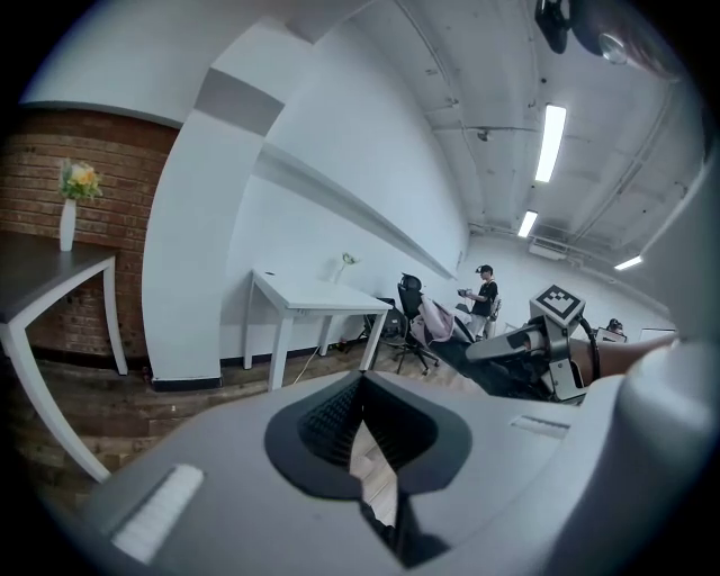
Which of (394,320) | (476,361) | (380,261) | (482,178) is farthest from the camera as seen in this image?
(482,178)

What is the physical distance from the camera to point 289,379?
1.16 meters

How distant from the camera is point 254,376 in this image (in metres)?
1.04

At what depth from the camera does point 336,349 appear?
184.9cm

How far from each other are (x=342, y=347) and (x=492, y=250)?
205.81 inches

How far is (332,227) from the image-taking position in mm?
1377

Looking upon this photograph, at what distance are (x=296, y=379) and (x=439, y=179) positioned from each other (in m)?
3.22

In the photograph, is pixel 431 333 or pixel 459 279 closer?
pixel 431 333

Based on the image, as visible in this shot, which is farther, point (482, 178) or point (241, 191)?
point (482, 178)

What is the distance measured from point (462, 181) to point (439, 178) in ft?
3.26

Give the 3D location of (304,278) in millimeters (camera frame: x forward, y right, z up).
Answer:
(1246, -421, 63)

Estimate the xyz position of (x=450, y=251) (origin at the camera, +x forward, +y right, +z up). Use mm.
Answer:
(3522, 2041, 800)

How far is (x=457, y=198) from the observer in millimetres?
3129

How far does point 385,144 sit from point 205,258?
171.3 centimetres

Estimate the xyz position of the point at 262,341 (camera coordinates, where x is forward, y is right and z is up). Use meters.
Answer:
(1.173, -0.751, -0.423)

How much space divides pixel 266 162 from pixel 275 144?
0.17 metres

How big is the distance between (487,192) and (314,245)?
4006mm

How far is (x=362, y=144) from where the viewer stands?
1.16 meters

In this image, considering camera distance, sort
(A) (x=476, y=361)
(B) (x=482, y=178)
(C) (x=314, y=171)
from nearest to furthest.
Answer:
(A) (x=476, y=361), (C) (x=314, y=171), (B) (x=482, y=178)

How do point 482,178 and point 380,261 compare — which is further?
point 482,178

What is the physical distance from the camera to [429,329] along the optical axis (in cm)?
25.4

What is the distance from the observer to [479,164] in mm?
2321

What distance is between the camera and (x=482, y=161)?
221.0 cm
